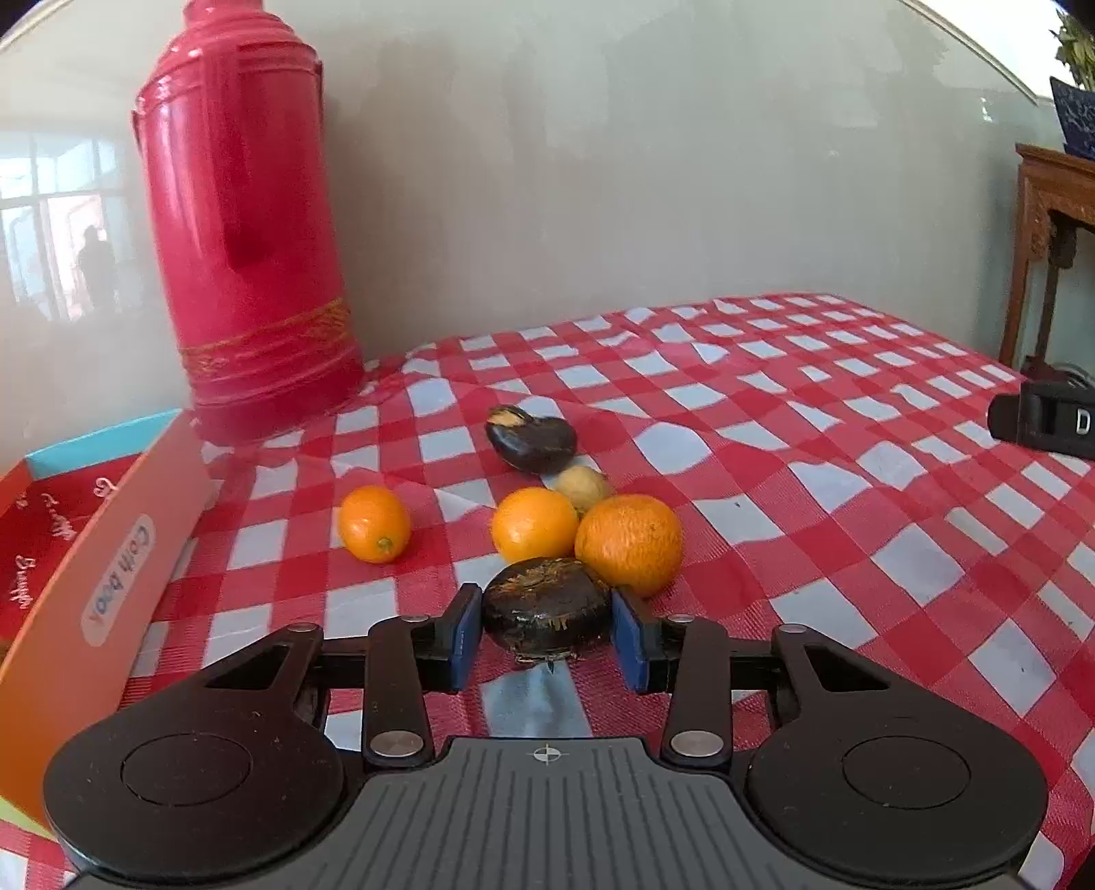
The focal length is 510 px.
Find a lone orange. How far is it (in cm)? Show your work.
Location: (374, 524)
Endpoints: (347, 551), (399, 499)
Span in the image = sqrt((399 - 347)**2 + (551 - 499)**2) = 74 px
True span ~ 3.1 cm
Depth = focal length * true span / span in the image = 510 * 3.1 / 74 = 21.4 cm
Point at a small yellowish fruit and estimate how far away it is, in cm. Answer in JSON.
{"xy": [582, 485], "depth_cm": 20.8}
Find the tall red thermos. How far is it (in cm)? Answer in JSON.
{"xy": [246, 226], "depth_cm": 25.3}
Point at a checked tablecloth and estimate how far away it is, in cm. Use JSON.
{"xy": [821, 480], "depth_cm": 22.1}
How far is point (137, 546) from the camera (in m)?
0.17
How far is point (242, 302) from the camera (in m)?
0.28
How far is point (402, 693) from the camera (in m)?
0.07
